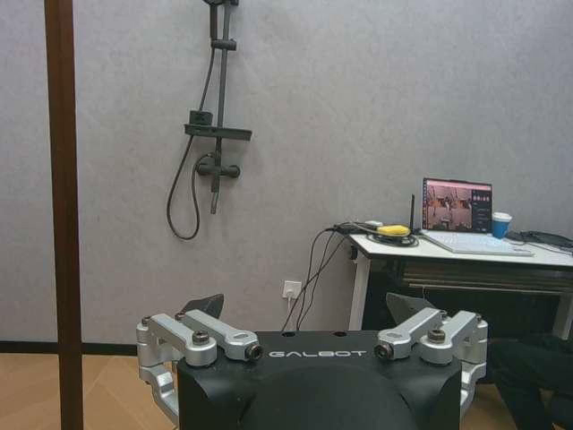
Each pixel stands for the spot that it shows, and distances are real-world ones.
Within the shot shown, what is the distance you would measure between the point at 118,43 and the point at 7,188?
0.810 metres

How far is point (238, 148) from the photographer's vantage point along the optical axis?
1.620 meters

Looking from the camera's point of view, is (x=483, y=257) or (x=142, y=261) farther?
(x=142, y=261)

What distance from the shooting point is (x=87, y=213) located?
1.605m

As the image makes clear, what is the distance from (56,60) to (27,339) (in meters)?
1.515

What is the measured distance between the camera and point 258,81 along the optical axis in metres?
1.575

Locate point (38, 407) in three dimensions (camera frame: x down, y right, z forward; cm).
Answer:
(72.9, -97.4, 136.2)

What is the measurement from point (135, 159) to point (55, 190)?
0.840m

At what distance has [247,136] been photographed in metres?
1.520

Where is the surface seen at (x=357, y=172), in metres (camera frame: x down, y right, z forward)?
(-0.226, 0.331, 1.692)

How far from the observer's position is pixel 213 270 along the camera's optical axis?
171.0 cm

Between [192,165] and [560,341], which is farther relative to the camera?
[192,165]

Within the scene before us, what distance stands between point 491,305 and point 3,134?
2338 mm

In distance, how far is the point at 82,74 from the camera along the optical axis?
59.12 inches

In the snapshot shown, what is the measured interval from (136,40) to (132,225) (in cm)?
80.7

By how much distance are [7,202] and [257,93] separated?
4.007 feet

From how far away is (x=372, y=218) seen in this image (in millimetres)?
1740

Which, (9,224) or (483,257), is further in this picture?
(9,224)

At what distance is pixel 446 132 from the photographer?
1.698 metres

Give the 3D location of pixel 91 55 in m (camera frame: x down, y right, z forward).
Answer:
(-0.699, -0.840, 1.493)

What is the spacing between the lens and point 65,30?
2.450 ft
